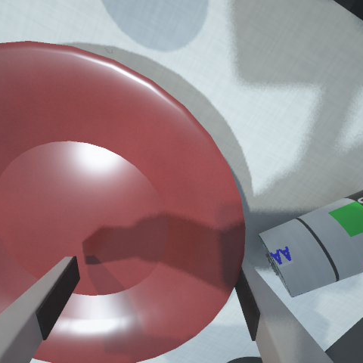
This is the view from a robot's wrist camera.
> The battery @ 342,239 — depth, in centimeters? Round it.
9
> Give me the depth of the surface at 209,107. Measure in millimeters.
103
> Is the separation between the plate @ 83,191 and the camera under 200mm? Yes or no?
yes
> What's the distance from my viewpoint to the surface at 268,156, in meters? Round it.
0.11
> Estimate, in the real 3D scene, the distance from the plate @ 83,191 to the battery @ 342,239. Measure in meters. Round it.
0.13
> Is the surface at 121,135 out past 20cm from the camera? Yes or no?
no
